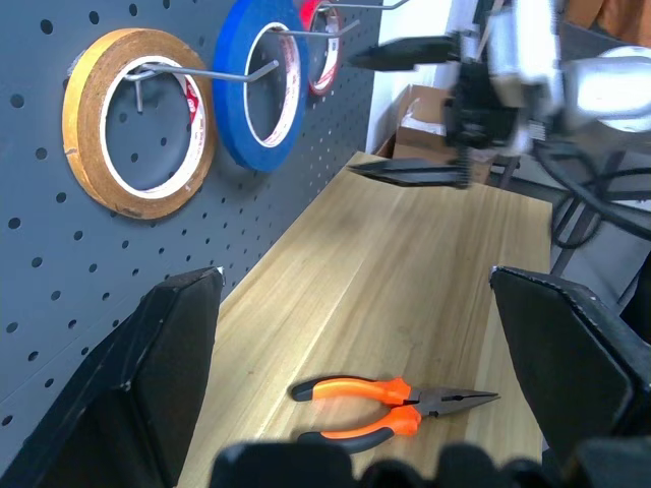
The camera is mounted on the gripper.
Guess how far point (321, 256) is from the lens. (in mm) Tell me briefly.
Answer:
In this image, the depth of point (321, 256) is roughly 436 mm.
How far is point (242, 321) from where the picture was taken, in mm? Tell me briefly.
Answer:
Relative to the camera, point (242, 321) sits at a depth of 362 mm.
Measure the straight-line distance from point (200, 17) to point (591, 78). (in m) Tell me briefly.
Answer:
A straight line from point (200, 17) to point (591, 78) would be 0.242 m long.
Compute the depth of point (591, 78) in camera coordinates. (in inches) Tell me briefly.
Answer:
Point (591, 78) is at a depth of 9.7 in.
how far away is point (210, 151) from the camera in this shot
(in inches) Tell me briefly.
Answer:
Along the camera's viewing axis, point (210, 151) is 10.7 in out.
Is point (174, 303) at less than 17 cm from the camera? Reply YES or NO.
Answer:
YES
